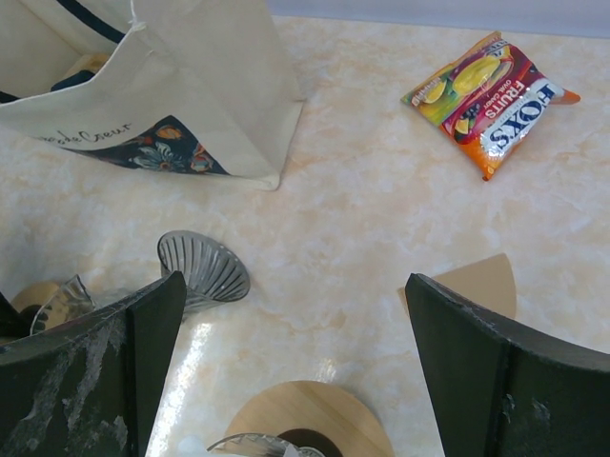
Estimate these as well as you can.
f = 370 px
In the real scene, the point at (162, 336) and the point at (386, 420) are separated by 0.31 m, point to point.
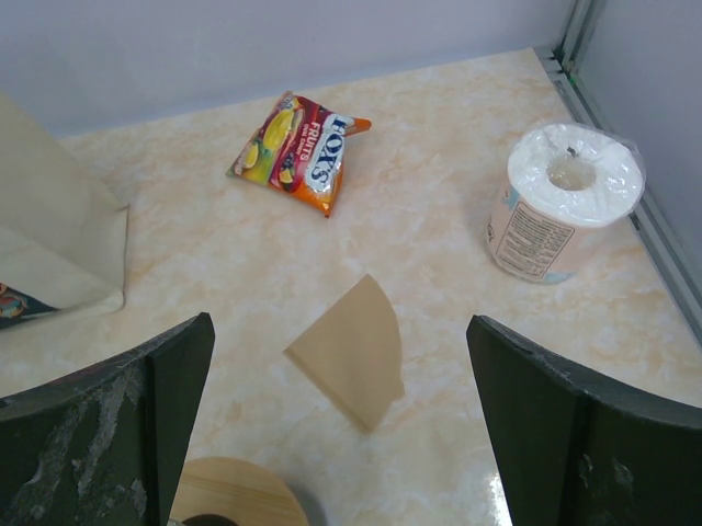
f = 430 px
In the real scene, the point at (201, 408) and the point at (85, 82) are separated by 0.46 m, point to point.
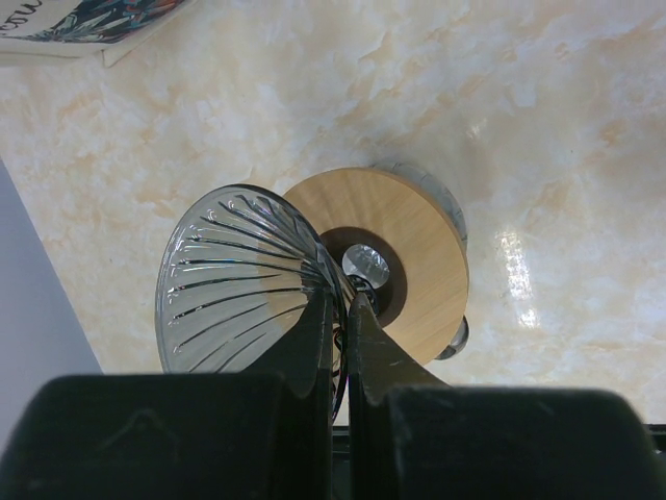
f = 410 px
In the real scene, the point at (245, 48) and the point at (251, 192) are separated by 0.20 m, point to point.
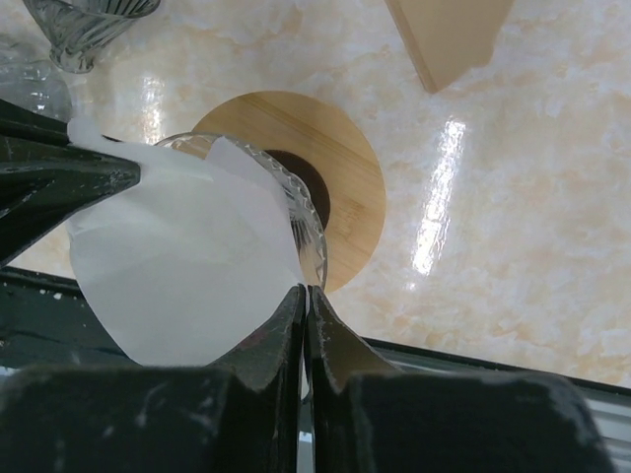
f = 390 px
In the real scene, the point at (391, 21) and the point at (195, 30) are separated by 0.16 m, point to point.
